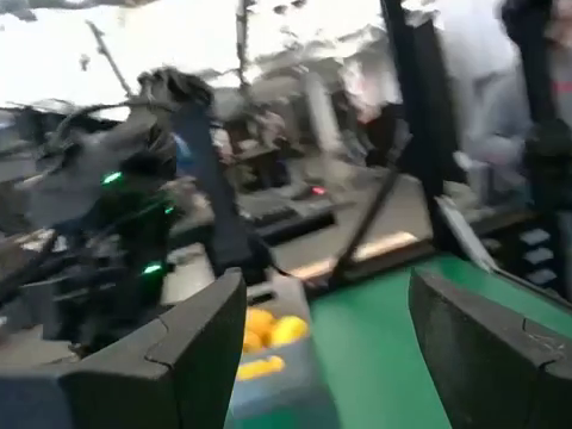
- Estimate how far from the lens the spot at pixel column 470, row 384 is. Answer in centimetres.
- It's about 7.5 centimetres away.
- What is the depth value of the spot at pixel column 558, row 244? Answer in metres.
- The depth is 0.754 metres.
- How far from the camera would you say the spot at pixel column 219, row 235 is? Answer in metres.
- Estimated at 0.654 metres.
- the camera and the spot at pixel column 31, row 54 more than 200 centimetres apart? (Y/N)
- Y.
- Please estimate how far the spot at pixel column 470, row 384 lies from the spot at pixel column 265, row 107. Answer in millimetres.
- I get 4680 millimetres.
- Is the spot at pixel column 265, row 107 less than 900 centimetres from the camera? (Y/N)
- Y.
